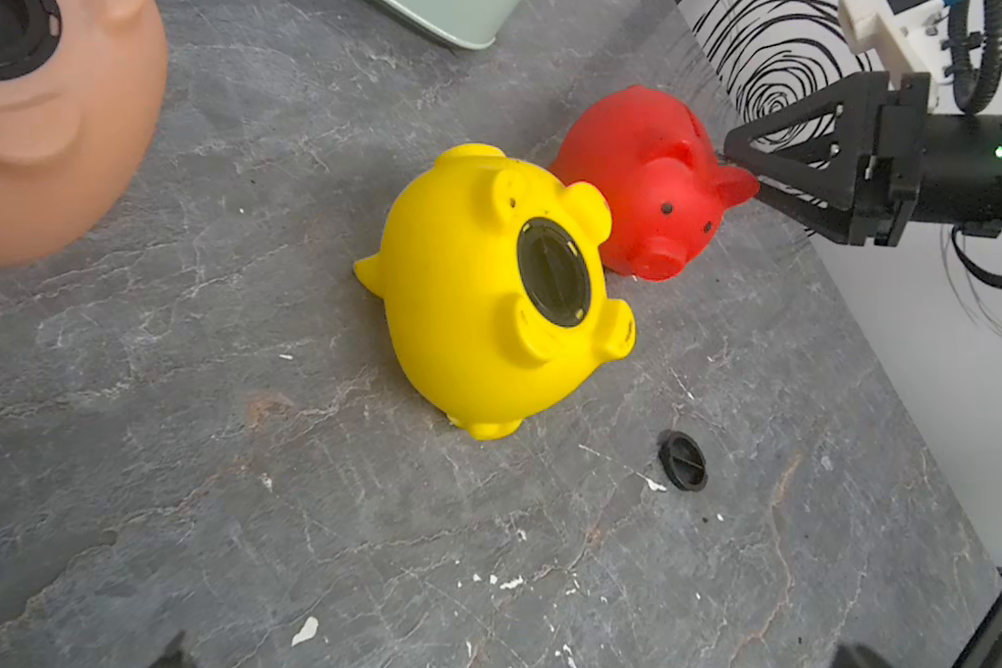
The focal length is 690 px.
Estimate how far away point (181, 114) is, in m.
0.328
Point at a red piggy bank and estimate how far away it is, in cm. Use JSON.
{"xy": [637, 148], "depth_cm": 40.9}
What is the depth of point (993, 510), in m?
0.674
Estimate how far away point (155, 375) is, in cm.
26.3
